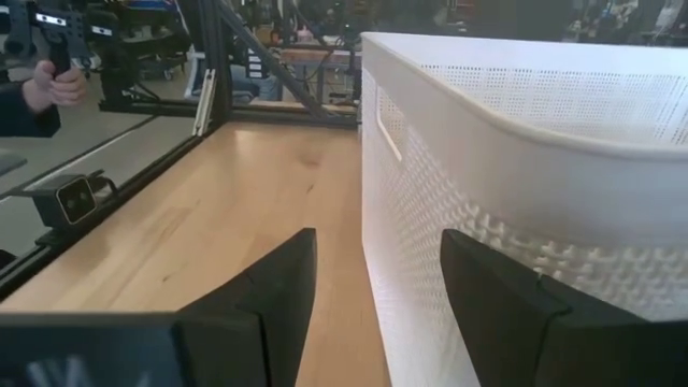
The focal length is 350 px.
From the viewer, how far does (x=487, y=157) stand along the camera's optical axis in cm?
8.7

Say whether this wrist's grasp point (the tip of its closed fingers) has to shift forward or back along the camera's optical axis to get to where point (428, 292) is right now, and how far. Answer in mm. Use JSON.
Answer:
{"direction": "forward", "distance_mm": 25}

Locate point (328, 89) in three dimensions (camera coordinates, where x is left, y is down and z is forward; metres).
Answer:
(0.030, -0.235, 0.790)

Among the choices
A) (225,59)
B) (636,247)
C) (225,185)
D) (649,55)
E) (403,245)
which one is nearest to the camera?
(636,247)

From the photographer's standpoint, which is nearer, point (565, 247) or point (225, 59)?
point (565, 247)

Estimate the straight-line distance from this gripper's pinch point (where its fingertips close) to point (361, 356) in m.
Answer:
0.195

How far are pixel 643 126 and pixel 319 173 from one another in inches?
15.83

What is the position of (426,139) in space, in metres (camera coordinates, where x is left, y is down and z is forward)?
(-0.032, -0.020, 0.131)

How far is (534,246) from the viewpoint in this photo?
0.083m

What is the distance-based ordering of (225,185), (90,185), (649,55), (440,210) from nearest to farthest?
(440,210), (649,55), (90,185), (225,185)

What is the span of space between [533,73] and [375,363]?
0.269 metres

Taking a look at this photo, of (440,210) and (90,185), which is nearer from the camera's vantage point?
(440,210)

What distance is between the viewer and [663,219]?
0.074 meters

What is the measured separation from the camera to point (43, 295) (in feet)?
1.001

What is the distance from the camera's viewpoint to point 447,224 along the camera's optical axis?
11.5 centimetres

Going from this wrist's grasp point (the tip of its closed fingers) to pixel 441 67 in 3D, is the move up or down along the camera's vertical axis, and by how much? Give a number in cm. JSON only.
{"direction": "up", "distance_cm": 12.2}

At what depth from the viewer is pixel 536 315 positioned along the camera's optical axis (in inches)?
2.38

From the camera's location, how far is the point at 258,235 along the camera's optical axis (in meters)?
0.405

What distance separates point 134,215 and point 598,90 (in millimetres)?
511

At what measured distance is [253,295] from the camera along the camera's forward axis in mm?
66

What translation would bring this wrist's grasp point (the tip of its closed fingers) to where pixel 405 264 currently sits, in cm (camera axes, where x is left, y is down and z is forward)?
(-2.2, 1.8, 6.6)

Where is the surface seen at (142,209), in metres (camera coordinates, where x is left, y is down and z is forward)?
(0.258, 0.022, 0.445)

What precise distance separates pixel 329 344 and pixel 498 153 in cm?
24.0

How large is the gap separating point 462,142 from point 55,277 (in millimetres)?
393

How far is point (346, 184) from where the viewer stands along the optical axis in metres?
0.534

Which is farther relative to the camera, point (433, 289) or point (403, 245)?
point (403, 245)

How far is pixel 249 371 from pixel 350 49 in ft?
2.503
